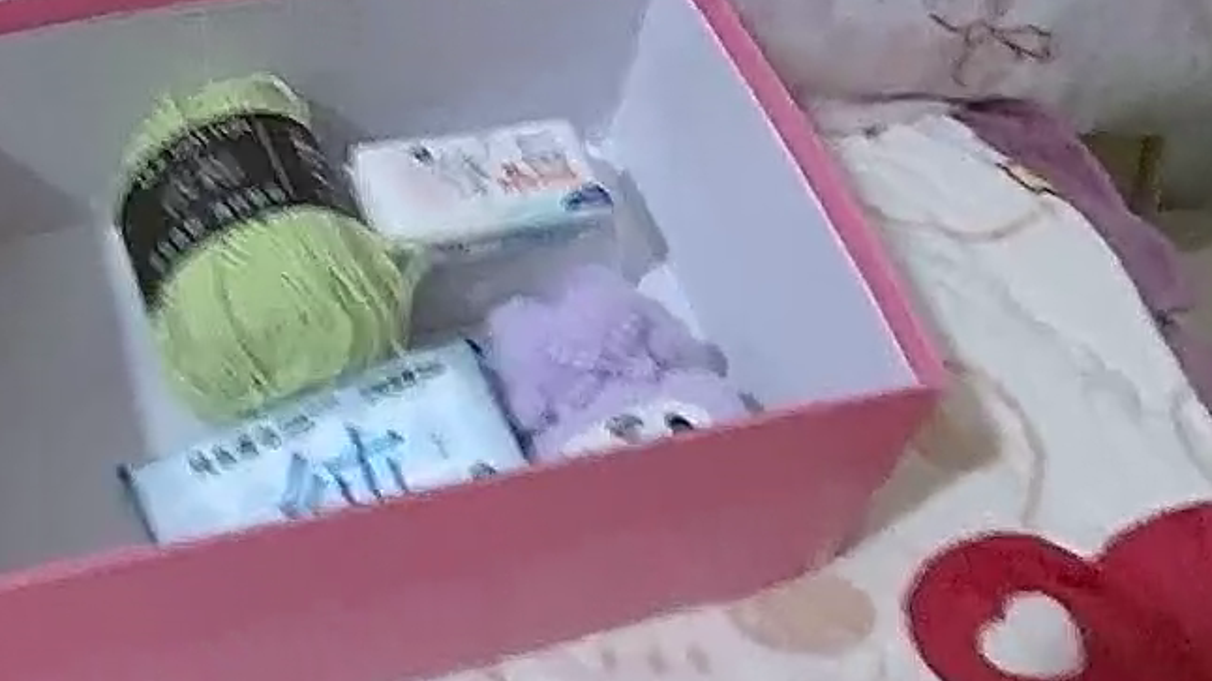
Q1. Two claims: the green yarn ball at 257,233 is to the left of the white tissue pack at 492,186, or the green yarn ball at 257,233 is to the right of the white tissue pack at 492,186, from the camera's view. Which direction appears in the true claim: right or left?
A1. left

Q2. After spinning the image a half circle, would the green yarn ball at 257,233 lie right or left of centre?
A2. right

